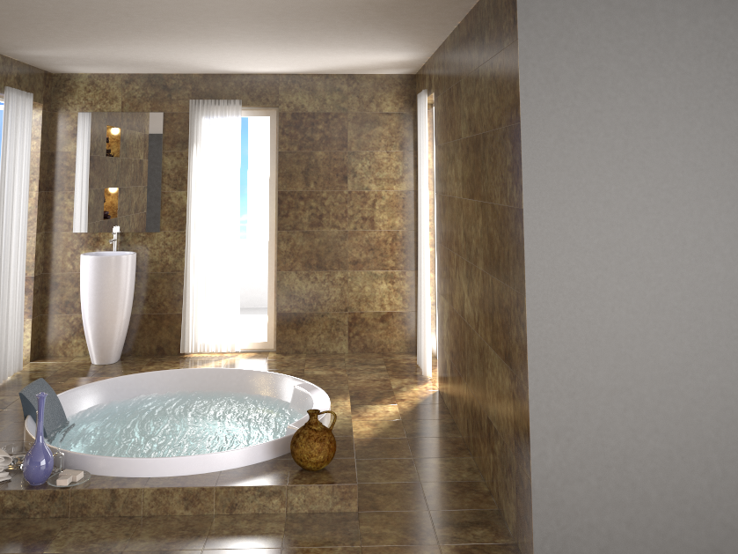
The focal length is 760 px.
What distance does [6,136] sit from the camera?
575 centimetres

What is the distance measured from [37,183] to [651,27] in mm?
5390

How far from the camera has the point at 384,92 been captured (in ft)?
22.5

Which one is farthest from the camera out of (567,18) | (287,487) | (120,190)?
(120,190)

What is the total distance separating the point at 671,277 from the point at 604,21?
1099 millimetres

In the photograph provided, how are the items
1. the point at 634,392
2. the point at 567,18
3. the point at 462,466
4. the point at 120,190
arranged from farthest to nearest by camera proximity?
the point at 120,190 → the point at 462,466 → the point at 634,392 → the point at 567,18

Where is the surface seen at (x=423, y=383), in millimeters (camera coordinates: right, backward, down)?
(411, -6168, 771)

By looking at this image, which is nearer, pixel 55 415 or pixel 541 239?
pixel 541 239

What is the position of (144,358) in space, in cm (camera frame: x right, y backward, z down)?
(-195, -696, 67)

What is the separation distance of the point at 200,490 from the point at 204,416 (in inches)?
47.9

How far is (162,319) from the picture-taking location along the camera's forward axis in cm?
702

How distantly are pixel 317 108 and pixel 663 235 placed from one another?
4.19 meters

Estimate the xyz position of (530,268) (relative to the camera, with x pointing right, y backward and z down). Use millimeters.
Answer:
(667, -3239, -41)

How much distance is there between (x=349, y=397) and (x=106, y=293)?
2.45 m

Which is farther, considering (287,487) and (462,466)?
(462,466)

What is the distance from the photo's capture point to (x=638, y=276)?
3267 mm

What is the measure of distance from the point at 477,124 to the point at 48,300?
4.57 m

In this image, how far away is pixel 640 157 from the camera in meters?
3.20

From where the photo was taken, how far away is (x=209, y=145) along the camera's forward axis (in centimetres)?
683

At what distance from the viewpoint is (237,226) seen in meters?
6.94

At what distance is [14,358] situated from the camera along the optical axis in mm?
6358

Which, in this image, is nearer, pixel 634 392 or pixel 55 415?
pixel 634 392

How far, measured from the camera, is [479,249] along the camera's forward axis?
4.17 metres
